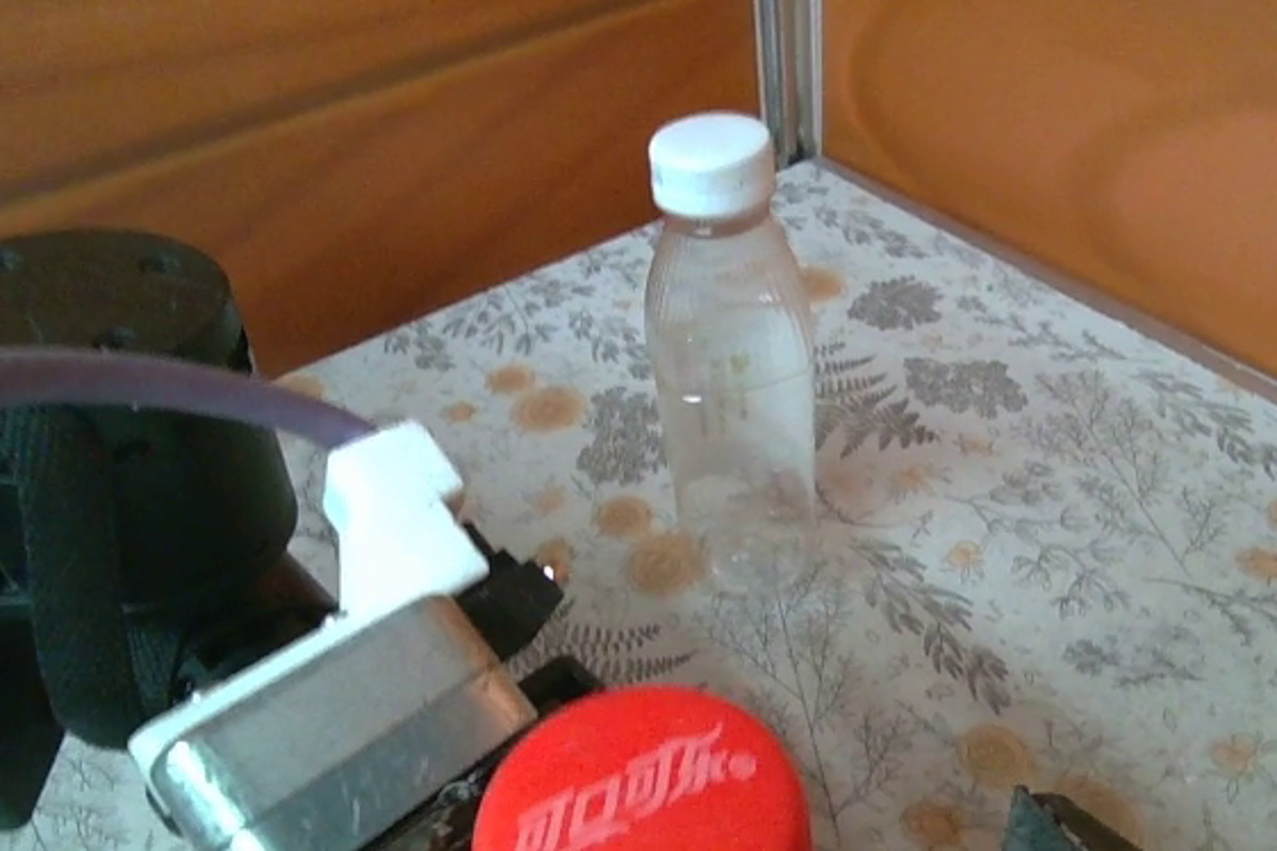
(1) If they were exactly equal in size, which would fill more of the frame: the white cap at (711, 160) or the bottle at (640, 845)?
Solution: the bottle
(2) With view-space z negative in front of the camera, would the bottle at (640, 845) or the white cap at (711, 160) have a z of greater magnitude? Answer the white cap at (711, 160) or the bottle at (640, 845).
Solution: the white cap
